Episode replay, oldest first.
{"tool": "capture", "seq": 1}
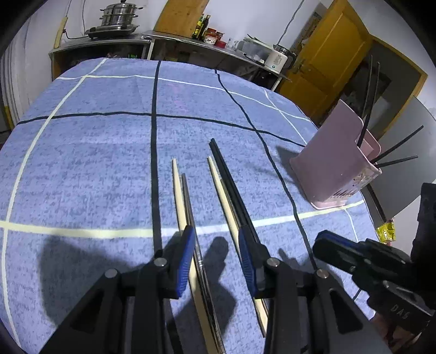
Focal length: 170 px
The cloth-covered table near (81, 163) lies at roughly 123 mm from the camera.
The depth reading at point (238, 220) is 155 mm.
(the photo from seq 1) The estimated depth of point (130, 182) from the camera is 136 mm.
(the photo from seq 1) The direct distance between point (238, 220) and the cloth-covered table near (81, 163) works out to 164 mm.
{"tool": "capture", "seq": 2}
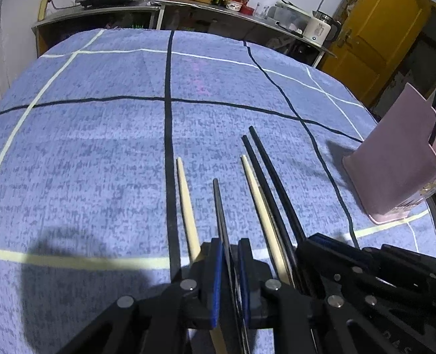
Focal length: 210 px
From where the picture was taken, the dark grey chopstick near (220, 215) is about 136 mm away.
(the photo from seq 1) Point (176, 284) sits 66 mm from the camera.
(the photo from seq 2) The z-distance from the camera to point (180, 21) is 1033 mm.
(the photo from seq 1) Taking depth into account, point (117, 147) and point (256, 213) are 161 mm apart.
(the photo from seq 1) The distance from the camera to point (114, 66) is 260 mm.
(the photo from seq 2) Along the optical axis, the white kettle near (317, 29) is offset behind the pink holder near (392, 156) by 729 mm.
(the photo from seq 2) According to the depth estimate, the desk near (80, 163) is 127 mm from the camera.
